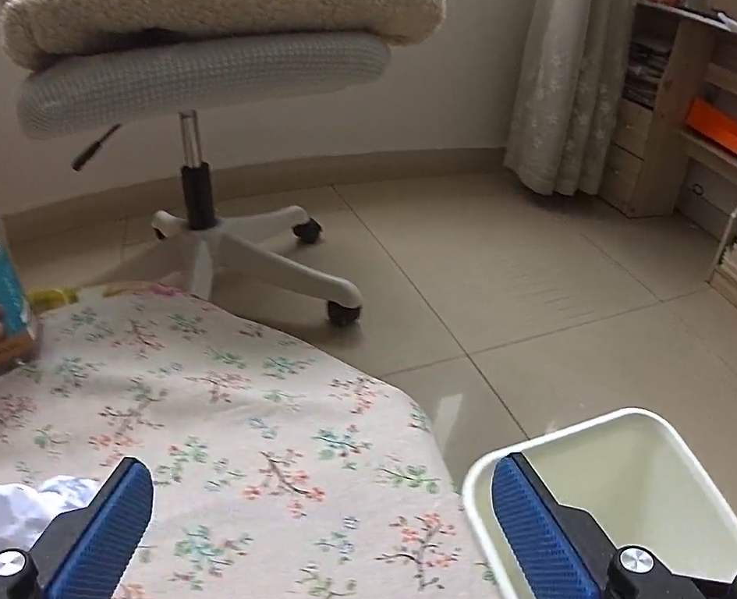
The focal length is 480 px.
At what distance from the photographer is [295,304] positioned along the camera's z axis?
923 mm

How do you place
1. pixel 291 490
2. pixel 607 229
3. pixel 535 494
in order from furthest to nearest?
pixel 607 229 → pixel 291 490 → pixel 535 494

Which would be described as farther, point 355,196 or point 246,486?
point 355,196

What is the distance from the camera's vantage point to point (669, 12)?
1.03 metres

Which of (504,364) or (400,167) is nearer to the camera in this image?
(504,364)

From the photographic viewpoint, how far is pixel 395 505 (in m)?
0.31

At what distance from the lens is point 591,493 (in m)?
0.42

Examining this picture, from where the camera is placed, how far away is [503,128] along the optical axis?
4.966ft

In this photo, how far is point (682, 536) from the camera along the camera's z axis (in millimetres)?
338

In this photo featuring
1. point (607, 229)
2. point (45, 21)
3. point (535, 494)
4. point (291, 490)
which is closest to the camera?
point (535, 494)

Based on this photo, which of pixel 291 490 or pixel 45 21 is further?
pixel 45 21

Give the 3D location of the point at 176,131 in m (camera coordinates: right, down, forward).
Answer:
(-0.499, -0.457, 1.155)

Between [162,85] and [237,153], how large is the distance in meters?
0.88

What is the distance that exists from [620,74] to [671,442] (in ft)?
4.16

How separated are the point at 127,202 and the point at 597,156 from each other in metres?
1.39

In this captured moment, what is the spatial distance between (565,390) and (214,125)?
1061 millimetres

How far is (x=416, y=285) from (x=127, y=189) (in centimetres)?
81.5

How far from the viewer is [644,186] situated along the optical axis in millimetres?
1370

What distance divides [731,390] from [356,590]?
0.96 metres

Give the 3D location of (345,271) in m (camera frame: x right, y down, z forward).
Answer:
(-0.050, -0.059, 1.027)

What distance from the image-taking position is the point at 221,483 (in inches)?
12.31

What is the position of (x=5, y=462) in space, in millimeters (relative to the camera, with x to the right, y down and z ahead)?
(-294, 129, 294)

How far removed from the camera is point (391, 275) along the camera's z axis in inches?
40.39
